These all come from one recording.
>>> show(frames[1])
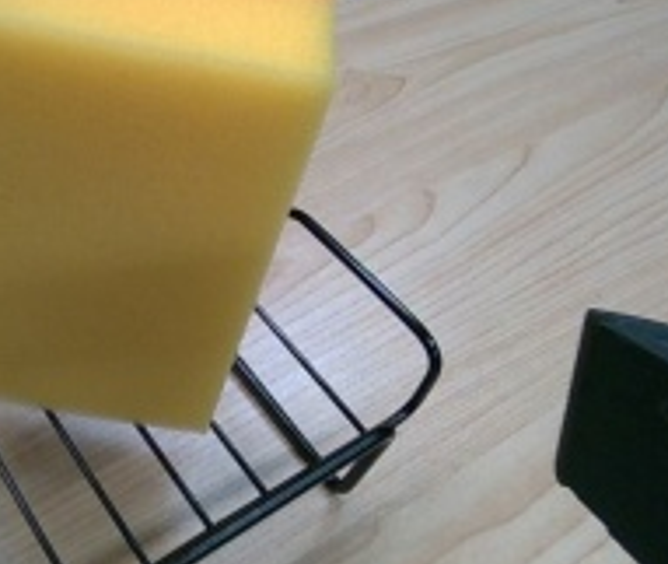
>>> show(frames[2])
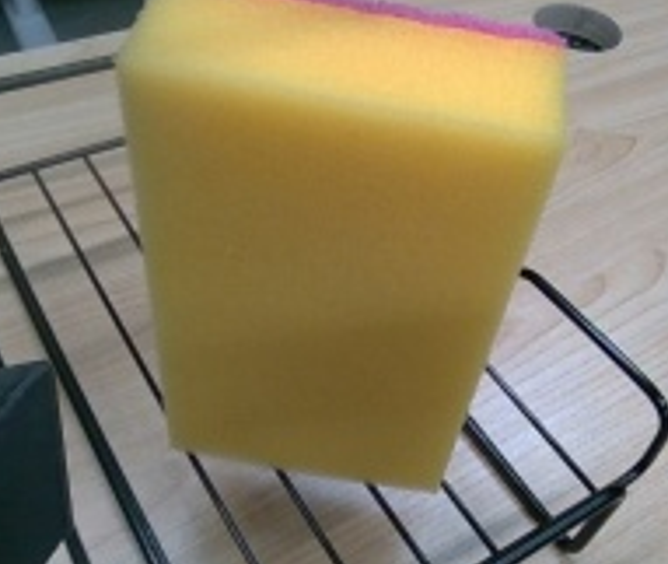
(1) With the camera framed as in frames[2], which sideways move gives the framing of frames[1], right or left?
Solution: right
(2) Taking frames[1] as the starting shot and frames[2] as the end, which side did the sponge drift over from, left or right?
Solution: left
